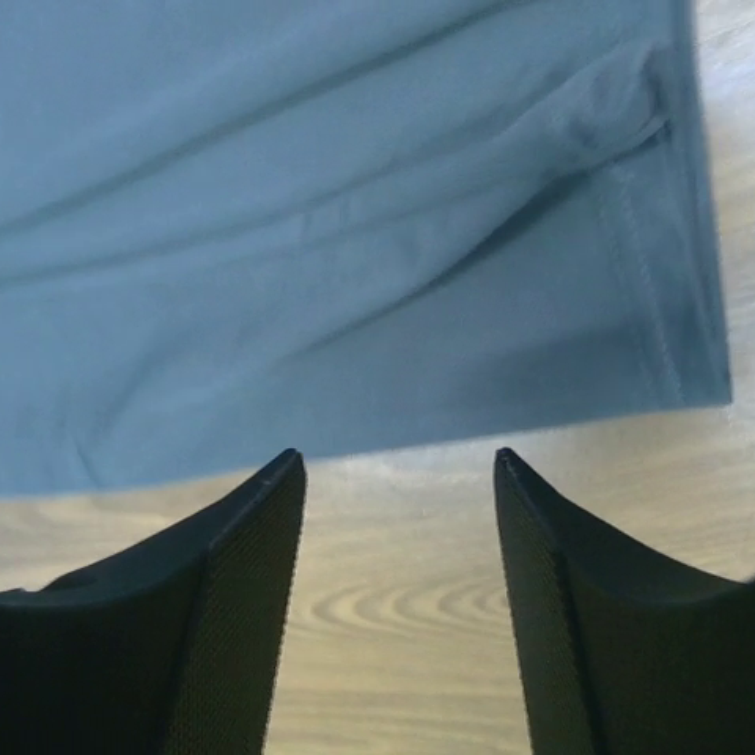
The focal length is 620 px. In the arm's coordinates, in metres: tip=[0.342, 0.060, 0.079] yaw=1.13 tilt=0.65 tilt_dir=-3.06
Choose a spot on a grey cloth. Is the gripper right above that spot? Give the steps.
Grey cloth: pixel (225, 232)
Where the gripper would land: (472, 381)
Gap right in the image ≈ -0.091 m
Gap up in the image ≈ 0.048 m
Image right, in the arm's axes = (cos(yaw), sin(yaw)) = (cos(1.13), sin(1.13)) = (0.427, 0.904)
Image up, in the arm's axes = (-sin(yaw), cos(yaw)) = (-0.904, 0.427)
Move = gap right × image right + gap up × image up = -0.091 × (0.427, 0.904) + 0.048 × (-0.904, 0.427) = (-0.082, -0.062) m
Target = tip + move = (0.342, 0.060) + (-0.082, -0.062) = (0.260, -0.002) m
Length of the move = √((-0.082)² + (-0.062)²) = 0.103 m
Lined up (within 0.02 m)? 0.103 ≥ 0.02, so no
